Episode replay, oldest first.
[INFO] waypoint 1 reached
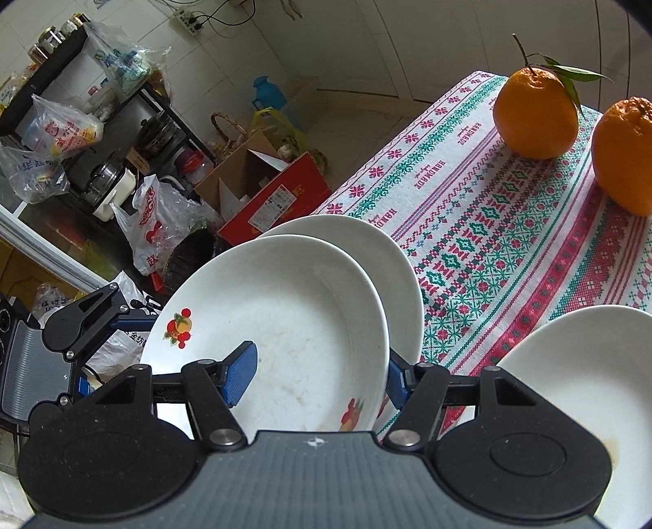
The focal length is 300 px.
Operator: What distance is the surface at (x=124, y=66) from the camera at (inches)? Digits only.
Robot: 28.2
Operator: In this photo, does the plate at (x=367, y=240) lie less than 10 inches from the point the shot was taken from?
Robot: yes
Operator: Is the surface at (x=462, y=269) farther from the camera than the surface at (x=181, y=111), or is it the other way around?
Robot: surface at (x=181, y=111)
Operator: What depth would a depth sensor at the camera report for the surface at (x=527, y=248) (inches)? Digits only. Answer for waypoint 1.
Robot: 7.0
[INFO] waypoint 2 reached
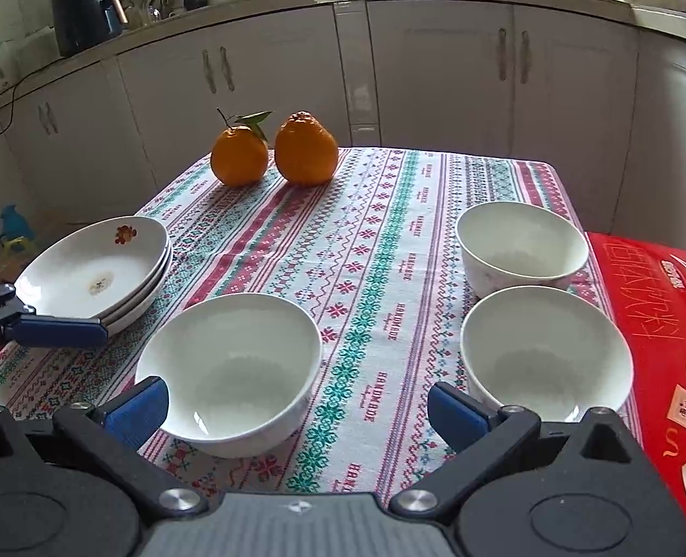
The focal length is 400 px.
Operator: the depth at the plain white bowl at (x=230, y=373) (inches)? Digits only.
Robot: 10.0
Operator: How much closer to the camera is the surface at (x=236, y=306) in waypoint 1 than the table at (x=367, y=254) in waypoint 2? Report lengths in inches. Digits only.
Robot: 7.2
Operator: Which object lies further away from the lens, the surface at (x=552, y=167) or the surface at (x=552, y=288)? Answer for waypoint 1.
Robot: surface at (x=552, y=167)
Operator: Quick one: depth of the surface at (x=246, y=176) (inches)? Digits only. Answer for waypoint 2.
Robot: 20.3
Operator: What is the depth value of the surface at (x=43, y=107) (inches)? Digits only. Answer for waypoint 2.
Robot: 47.3
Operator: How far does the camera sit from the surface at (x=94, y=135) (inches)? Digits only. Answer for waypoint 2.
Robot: 49.8
